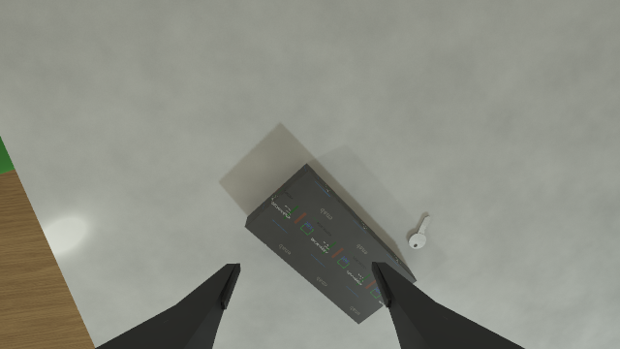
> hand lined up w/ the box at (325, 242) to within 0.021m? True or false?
false
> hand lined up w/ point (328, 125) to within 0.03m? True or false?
false
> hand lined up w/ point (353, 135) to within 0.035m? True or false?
false
